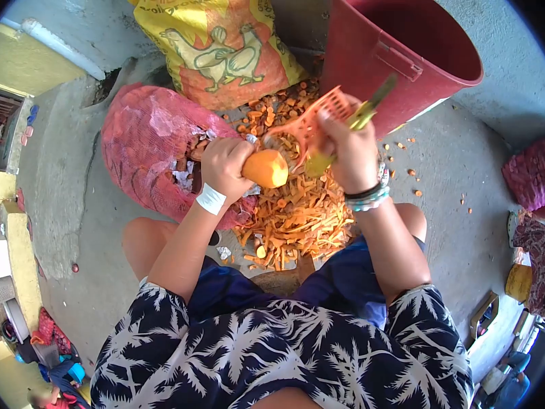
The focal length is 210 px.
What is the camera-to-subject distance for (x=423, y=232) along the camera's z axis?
1.027 ft

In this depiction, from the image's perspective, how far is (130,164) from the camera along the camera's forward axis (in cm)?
57.9

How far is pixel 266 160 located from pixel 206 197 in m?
0.109

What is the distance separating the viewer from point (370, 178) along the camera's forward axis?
0.219 m

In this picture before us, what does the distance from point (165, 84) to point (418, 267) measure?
1291mm

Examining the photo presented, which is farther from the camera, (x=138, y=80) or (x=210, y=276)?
(x=138, y=80)

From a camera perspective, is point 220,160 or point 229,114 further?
point 229,114

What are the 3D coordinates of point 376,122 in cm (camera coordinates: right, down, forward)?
(34.1, -26.5, 58.6)

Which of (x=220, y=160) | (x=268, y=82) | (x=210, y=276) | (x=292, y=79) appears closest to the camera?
(x=220, y=160)

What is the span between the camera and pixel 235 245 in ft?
2.630

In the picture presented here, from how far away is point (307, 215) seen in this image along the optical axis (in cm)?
65.1

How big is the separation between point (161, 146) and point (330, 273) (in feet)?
2.156

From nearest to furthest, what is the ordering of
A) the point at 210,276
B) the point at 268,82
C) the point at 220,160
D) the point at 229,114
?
the point at 220,160
the point at 210,276
the point at 268,82
the point at 229,114

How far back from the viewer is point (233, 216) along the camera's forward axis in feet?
2.389

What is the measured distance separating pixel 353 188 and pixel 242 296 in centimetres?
30.3

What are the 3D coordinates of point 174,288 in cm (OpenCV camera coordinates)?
(-14.5, 12.5, 27.0)

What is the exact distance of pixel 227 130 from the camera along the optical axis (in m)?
0.756

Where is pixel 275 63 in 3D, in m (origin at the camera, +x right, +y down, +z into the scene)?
(0.017, -0.495, 0.617)

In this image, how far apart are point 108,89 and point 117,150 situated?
0.989 metres

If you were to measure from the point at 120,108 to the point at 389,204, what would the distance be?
856 millimetres

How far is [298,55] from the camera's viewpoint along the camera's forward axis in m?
0.813

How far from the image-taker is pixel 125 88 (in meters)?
0.628

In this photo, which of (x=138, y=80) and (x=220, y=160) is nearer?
(x=220, y=160)
